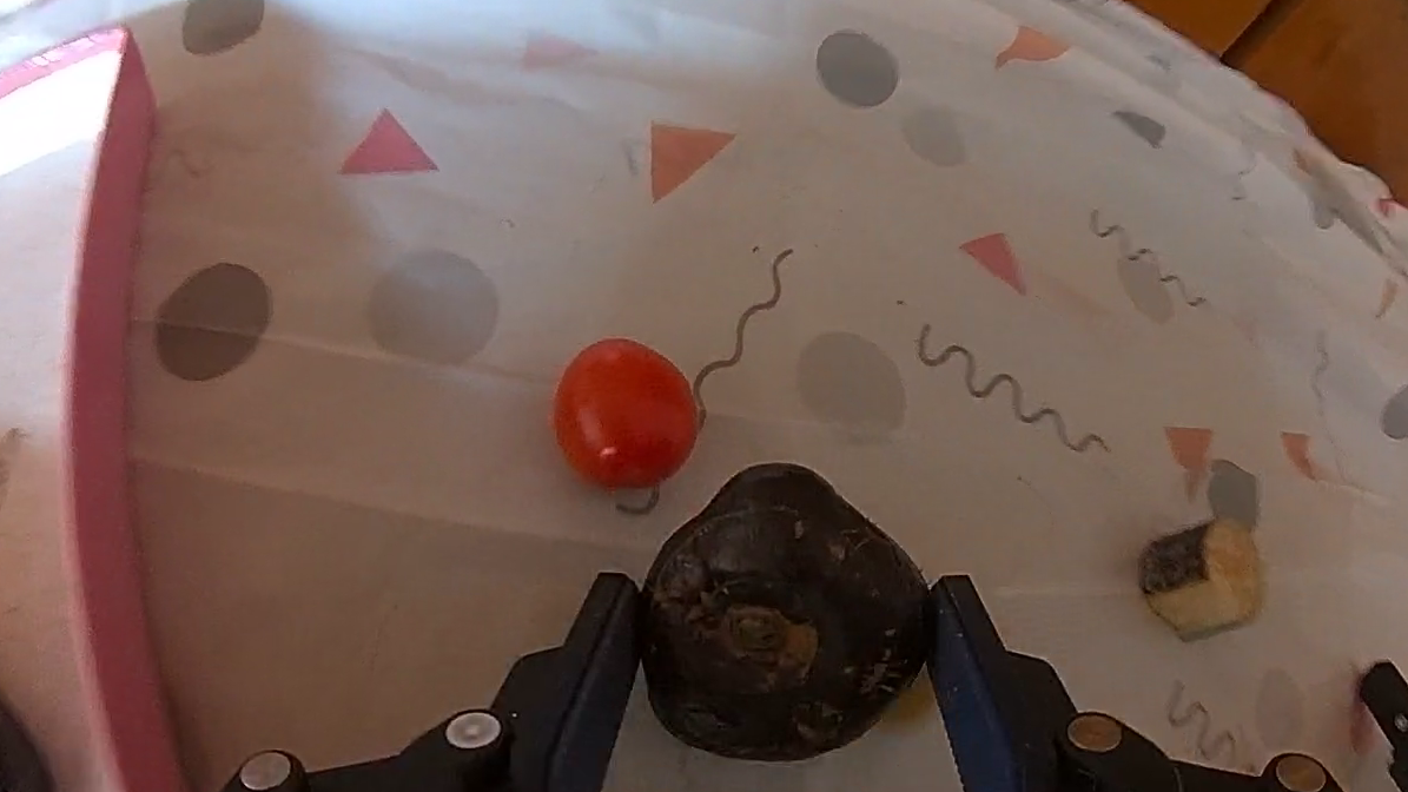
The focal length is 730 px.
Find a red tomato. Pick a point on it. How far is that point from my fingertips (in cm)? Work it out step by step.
Where the fingertips would meet: at (779, 590), depth ≈ 13.1 cm
Red tomato: at (625, 411), depth ≈ 13.4 cm
Forward = object depth - fingertip depth = 13.4 - 13.1 = 0.3 cm
Right of the fingertips ≈ -2.9 cm
Down from the fingertips ≈ -3.3 cm
Straight-line distance = √(forward² + right² + down²) = √(0.3² + (-2.9)² + (-3.3)²) = 4.4 cm
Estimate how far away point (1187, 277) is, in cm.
27.0
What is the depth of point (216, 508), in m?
0.110
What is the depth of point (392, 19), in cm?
17.7
